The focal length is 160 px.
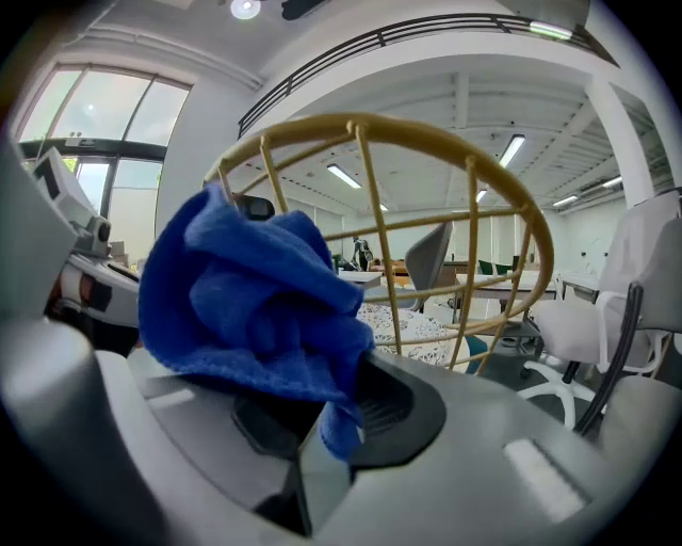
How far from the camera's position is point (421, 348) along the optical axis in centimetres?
27.7

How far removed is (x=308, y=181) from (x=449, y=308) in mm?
4206

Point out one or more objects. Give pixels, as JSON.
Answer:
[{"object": "cloth", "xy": [250, 310]}]

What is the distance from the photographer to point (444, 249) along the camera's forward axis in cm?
65.3

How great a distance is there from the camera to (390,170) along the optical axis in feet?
10.44

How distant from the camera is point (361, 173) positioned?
132.81 inches

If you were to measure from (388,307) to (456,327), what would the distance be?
239mm

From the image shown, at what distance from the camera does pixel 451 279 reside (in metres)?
2.99

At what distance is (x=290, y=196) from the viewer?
3.88 m

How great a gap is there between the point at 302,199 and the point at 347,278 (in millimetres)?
3756

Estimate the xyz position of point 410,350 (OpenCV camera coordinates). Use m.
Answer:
(0.133, 0.158, 0.287)

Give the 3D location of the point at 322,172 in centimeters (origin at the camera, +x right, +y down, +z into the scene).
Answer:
(-48.1, -223.8, 333.1)

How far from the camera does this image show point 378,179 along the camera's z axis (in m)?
3.70

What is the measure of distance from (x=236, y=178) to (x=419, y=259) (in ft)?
12.15

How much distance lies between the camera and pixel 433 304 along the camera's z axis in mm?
2544
